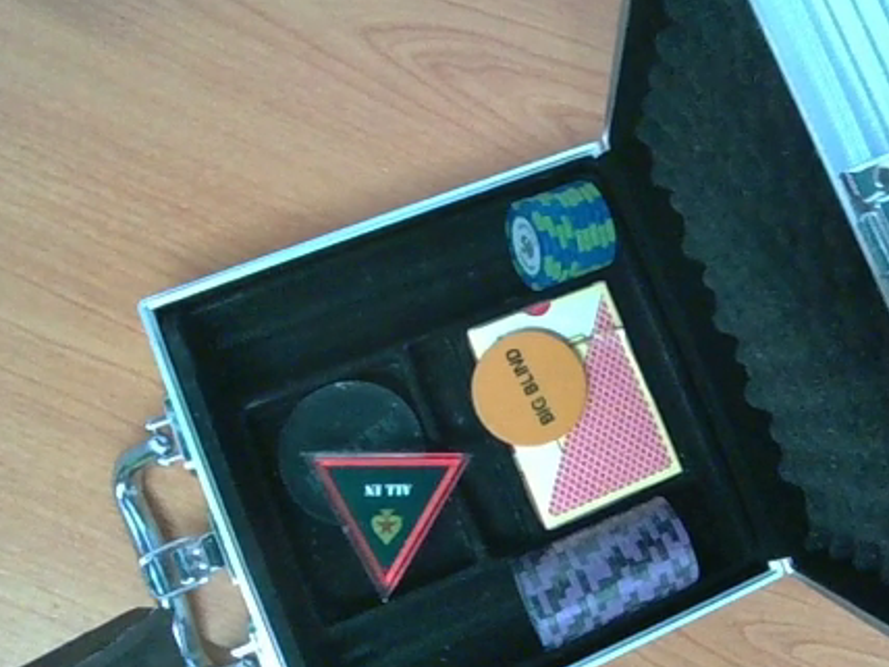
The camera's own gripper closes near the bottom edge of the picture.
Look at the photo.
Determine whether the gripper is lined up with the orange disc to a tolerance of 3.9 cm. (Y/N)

N.

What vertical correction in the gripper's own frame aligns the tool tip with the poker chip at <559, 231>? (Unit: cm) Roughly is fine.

The gripper should go 3 cm down.

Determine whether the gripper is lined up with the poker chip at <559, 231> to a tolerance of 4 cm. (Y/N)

Y.

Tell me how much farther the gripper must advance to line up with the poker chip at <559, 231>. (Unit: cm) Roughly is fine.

It's 26 cm.

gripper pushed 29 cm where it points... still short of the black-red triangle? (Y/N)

N.

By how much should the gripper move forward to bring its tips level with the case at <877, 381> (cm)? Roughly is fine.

Roughly 12 cm ahead of the tips.

